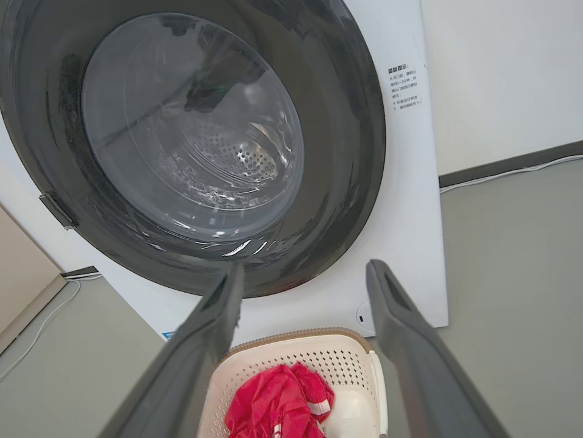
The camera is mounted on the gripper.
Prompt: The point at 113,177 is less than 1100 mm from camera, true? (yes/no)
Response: Yes.

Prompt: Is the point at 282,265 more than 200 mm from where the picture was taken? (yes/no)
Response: Yes.

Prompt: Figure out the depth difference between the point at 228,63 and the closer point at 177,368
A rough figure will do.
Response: 292 mm.

